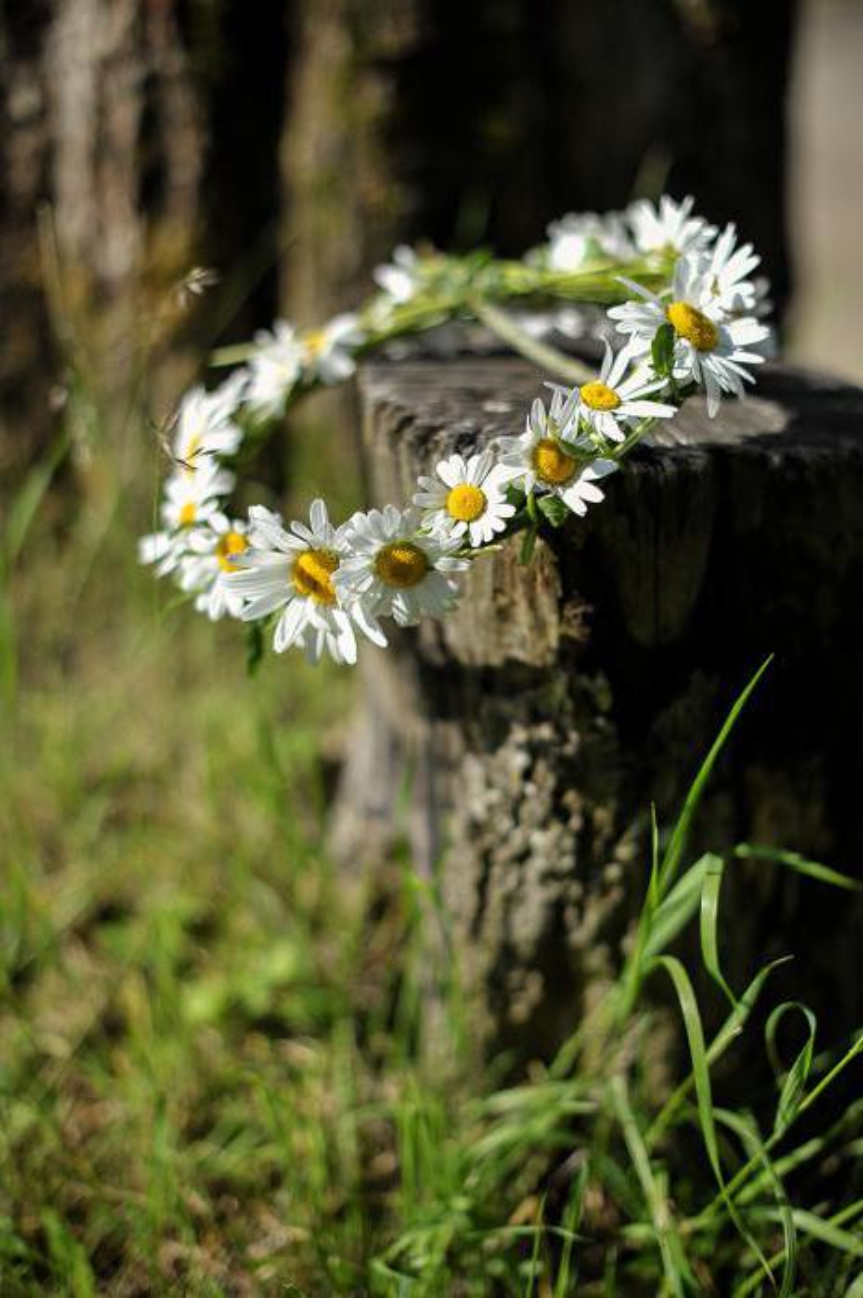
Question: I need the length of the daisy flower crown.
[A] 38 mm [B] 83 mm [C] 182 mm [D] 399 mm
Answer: C

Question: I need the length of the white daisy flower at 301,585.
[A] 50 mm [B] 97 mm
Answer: A

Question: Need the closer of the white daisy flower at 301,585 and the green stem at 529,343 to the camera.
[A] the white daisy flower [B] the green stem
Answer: A

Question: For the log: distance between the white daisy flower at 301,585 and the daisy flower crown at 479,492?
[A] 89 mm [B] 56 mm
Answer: B

